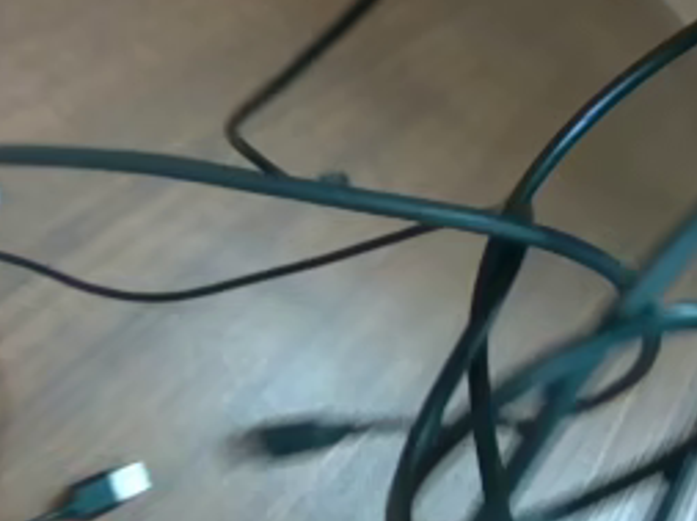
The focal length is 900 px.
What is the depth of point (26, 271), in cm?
36.7
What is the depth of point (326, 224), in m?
0.48
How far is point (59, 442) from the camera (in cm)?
34.7
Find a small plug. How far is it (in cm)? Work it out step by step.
Location: (97, 494)
Opposite edges: (61, 512), (147, 469)
Apparent size = √((147 - 61)² + (512 - 469)²) = 96 px
Physical size ≈ 3.7 cm
Depth = focal length × physical size / apparent size = 900 × 3.7 / 96 = 34.7 cm
